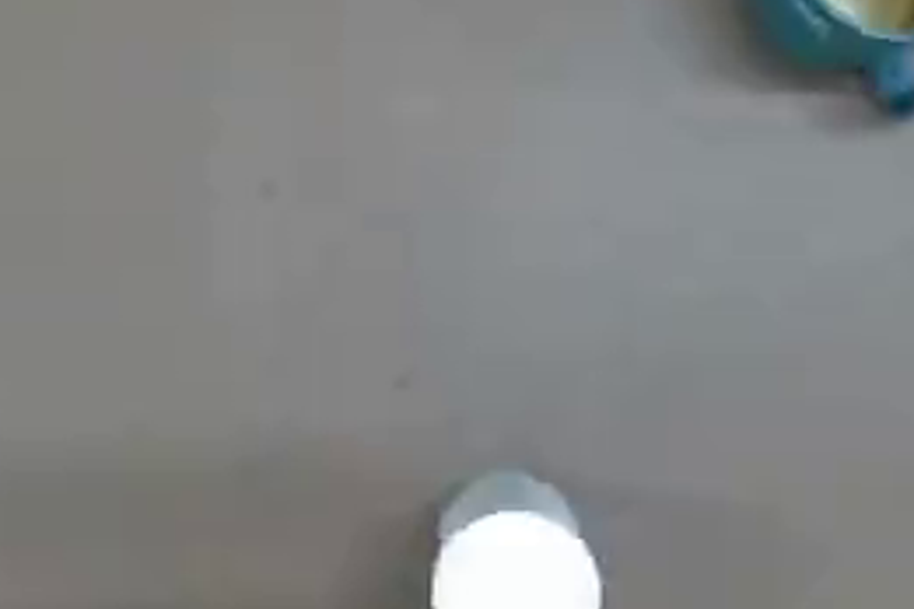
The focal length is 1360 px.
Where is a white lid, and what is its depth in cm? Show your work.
Location: (513, 582)
Edge pixels: (432, 593), (600, 593)
Apparent size = 600 - 432 = 168 px
Physical size ~ 5.9 cm
Distance from the camera = focal length * physical size / apparent size = 1360 * 5.9 / 168 = 47.8 cm
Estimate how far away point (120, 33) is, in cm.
57.8
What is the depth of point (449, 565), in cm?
48.0
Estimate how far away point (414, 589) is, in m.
0.592
